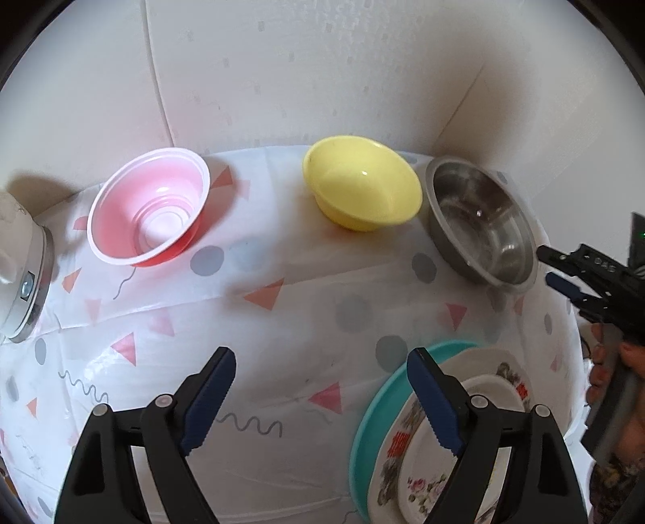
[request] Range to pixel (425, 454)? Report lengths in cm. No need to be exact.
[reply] 17
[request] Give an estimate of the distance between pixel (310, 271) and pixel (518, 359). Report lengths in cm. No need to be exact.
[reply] 30
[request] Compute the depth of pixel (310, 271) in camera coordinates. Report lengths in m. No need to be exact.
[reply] 0.22
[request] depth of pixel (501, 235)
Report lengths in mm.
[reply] 274
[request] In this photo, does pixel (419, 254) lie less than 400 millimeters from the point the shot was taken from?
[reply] yes
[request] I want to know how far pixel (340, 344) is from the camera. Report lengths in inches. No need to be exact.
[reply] 8
